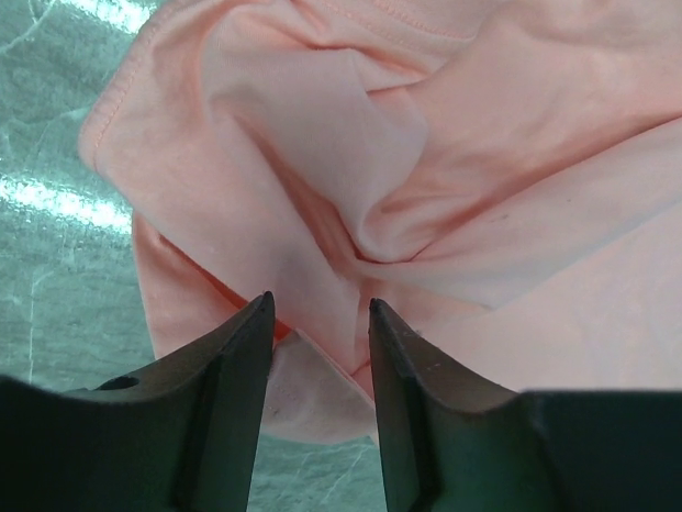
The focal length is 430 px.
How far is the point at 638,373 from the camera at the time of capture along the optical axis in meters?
0.304

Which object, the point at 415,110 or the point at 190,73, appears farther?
the point at 415,110

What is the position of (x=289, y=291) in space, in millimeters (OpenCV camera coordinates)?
(-21, 14, 171)

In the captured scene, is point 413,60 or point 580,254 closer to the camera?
point 413,60

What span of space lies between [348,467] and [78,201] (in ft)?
0.704

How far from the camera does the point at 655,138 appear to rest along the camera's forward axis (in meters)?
0.210

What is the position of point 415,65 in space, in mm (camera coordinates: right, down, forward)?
(30, -76, 171)

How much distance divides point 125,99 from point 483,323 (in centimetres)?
21.4

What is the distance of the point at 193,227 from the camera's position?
0.526ft

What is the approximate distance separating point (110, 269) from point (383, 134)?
5.32 inches

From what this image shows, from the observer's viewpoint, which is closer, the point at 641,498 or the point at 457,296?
the point at 641,498

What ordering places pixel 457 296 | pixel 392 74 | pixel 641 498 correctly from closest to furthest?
pixel 641 498, pixel 392 74, pixel 457 296

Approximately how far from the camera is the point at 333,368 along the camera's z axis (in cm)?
17.4

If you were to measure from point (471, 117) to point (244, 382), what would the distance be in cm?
16.9

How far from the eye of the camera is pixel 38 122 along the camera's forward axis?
167 mm

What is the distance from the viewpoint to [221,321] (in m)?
0.186

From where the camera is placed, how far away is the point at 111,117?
14.3cm

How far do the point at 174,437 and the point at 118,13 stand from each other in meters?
0.167

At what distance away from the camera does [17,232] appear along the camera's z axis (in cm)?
17.9

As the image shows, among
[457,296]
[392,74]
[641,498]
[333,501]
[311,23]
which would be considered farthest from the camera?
[333,501]

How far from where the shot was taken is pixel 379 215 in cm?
18.3

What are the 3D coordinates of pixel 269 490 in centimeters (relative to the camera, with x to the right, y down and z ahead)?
(-4.4, 14.3, 26.1)

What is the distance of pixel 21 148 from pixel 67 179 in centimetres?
1.9
